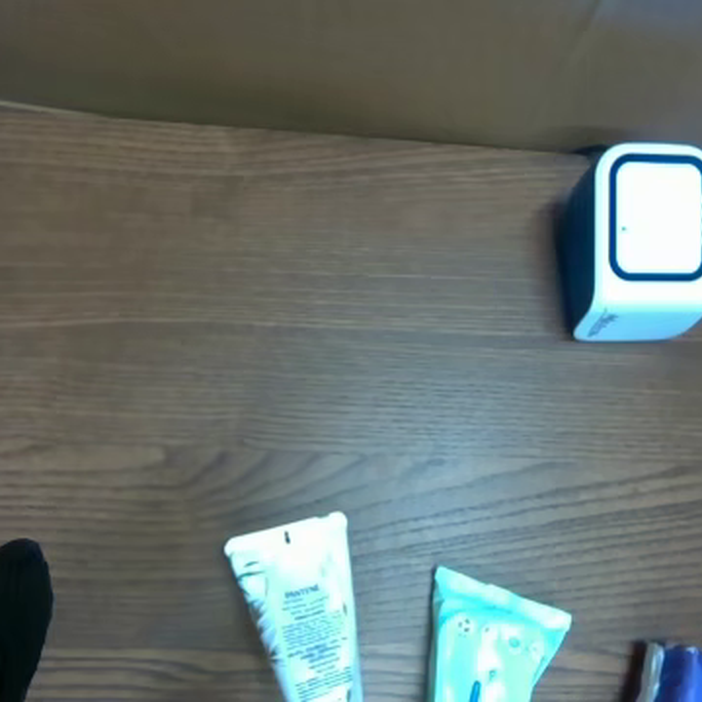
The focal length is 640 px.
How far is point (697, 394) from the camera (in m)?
0.478
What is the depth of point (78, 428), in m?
0.416
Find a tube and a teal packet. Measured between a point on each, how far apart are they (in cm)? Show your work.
Tube: pixel (287, 558), depth ≈ 38.4 cm
Teal packet: pixel (500, 632), depth ≈ 38.7 cm
Difference in the image plane ≈ 13.8 cm
Depth difference = 38.7 - 38.4 = 0.3 cm
Straight-line distance = sqrt(difference in the image plane^2 + depth difference^2) = sqrt(13.8^2 + 0.3^2) = 13.8 cm
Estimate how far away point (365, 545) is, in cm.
41.6
